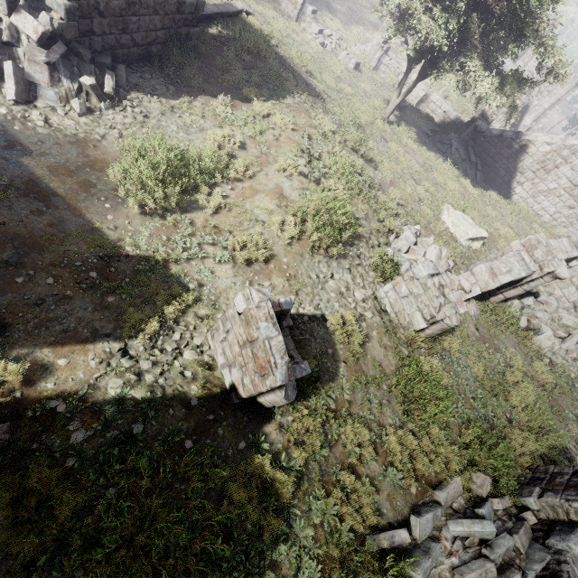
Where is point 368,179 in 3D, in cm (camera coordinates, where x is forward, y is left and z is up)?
(1043, -288, 396)

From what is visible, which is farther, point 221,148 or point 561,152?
point 561,152

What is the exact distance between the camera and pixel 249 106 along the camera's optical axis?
396 inches

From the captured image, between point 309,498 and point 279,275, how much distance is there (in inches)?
165

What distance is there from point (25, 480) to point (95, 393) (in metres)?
1.09

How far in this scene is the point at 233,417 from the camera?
459 centimetres

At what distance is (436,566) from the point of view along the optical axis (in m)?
4.33

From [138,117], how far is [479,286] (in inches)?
439

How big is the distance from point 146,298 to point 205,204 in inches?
115

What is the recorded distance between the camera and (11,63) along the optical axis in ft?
20.6

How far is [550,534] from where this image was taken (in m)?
5.01

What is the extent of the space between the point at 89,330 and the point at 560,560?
823 cm

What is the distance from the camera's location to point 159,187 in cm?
685

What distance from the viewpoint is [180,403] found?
4422 millimetres

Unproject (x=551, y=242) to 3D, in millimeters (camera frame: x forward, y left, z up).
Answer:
(9891, -8979, 1592)

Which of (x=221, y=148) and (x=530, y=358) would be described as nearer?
(x=221, y=148)

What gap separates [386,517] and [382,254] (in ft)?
19.6

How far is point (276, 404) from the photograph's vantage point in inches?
175

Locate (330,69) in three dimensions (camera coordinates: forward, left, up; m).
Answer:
(18.23, -2.59, 13.88)

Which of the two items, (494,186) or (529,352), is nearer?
(529,352)

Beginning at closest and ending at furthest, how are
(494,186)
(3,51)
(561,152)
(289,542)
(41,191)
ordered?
(289,542), (41,191), (3,51), (561,152), (494,186)

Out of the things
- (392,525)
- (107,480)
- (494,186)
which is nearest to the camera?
(107,480)

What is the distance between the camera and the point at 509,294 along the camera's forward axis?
402 inches
